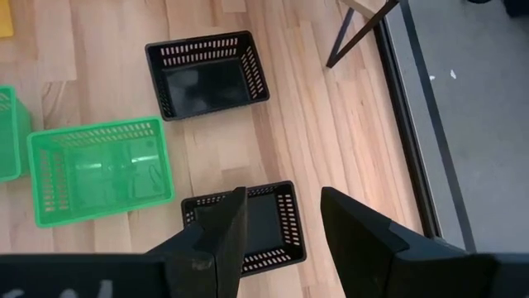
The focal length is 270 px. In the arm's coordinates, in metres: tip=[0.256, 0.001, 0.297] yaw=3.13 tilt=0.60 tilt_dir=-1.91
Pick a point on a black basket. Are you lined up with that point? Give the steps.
Black basket: at (207, 69)
Going straight down, the gripper lands at: (224, 202)
Gap right in the image ~ -0.035 m
Gap up in the image ~ 0.214 m
Image right, in the arm's axes = (cos(yaw), sin(yaw)) = (cos(3.13), sin(3.13)) = (-1.000, 0.012)
Image up, in the arm's axes = (-sin(yaw), cos(yaw)) = (-0.012, -1.000)
Move = gap right * image right + gap up * image up = -0.035 * (-1.000, 0.012) + 0.214 * (-0.012, -1.000) = (0.032, -0.214) m
Goal = tip + move = (0.256, 0.001) + (0.032, -0.214) = (0.288, -0.213) m
Length of the move = sqrt(0.032**2 + (-0.214)**2) = 0.216 m
Lined up (within 0.02 m)? 0.216 >= 0.02, so no
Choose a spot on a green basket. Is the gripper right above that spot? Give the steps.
Green basket: at (102, 176)
Going straight down, the gripper lands at: (224, 202)
Gap right in the image ~ -0.171 m
Gap up in the image ~ 0.034 m
Image right, in the arm's axes = (cos(yaw), sin(yaw)) = (cos(3.13), sin(3.13)) = (-1.000, 0.012)
Image up, in the arm's axes = (-sin(yaw), cos(yaw)) = (-0.012, -1.000)
Move = gap right * image right + gap up * image up = -0.171 * (-1.000, 0.012) + 0.034 * (-0.012, -1.000) = (0.171, -0.036) m
Goal = tip + move = (0.256, 0.001) + (0.171, -0.036) = (0.427, -0.035) m
Length of the move = sqrt(0.171**2 + (-0.036)**2) = 0.175 m
Lined up (within 0.02 m)? 0.175 >= 0.02, so no
